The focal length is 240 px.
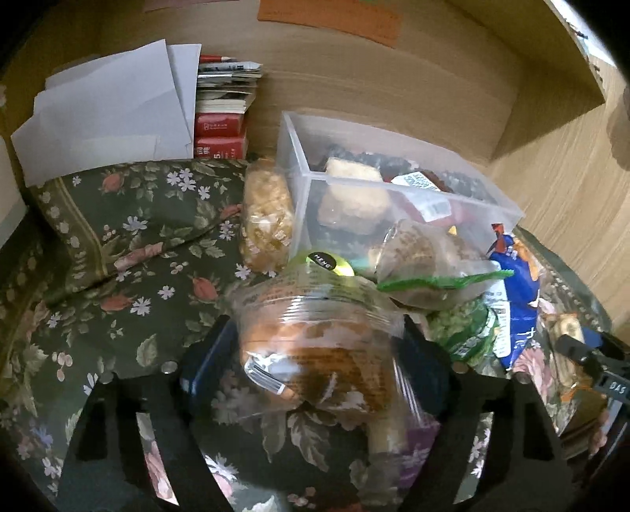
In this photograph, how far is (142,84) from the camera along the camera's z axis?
0.463 feet

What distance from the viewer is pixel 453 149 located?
0.398 meters

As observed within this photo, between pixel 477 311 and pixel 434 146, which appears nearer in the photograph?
pixel 477 311

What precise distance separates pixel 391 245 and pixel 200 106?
9.53 inches

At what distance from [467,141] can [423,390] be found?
19.95 inches

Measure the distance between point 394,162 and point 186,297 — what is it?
0.294m

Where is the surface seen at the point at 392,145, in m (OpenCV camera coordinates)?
(0.100, -0.141, 0.280)

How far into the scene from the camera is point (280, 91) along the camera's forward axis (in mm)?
294

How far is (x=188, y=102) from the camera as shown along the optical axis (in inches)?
7.36

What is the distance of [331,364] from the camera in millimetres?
78

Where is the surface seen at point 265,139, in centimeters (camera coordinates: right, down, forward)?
(-7.9, -18.2, 34.5)

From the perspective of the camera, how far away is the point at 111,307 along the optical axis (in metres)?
0.104

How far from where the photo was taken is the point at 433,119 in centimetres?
35.1

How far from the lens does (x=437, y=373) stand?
2.58 inches

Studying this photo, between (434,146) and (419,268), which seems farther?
(434,146)

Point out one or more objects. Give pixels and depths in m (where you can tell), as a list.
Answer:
- popcorn-like bag (268,221): 0.145 m
- clear plastic bin (394,197)
- green-edged bag (425,256): 0.120 m
- green pea pack (465,331): 0.128 m

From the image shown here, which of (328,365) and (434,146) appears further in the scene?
(434,146)

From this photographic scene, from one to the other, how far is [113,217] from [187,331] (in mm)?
141
